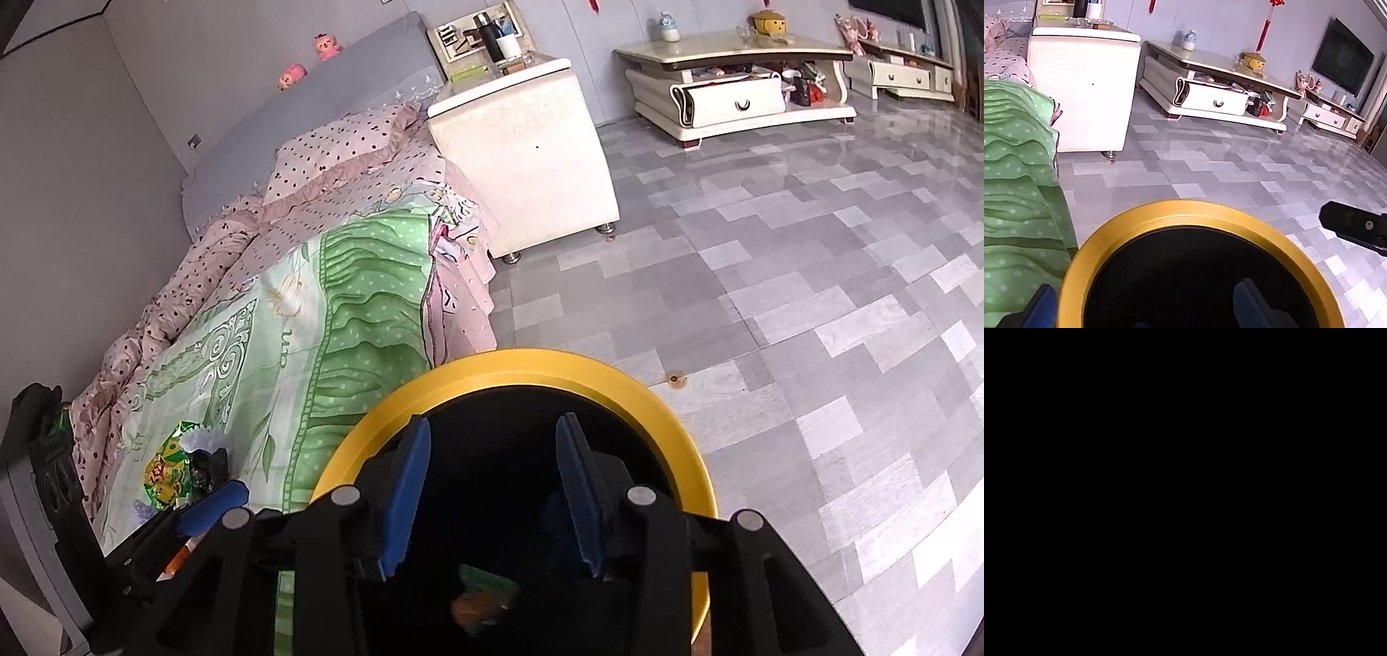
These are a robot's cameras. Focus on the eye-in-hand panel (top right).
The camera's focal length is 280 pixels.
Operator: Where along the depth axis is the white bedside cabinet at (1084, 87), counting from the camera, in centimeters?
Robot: 106.0cm
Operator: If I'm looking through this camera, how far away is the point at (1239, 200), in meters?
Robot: 1.371m
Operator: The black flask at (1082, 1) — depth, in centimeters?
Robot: 143.0cm
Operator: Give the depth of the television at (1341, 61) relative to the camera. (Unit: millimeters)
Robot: 3321mm
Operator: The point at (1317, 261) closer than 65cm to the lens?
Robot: No
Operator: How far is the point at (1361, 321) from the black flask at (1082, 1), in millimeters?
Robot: 2297mm
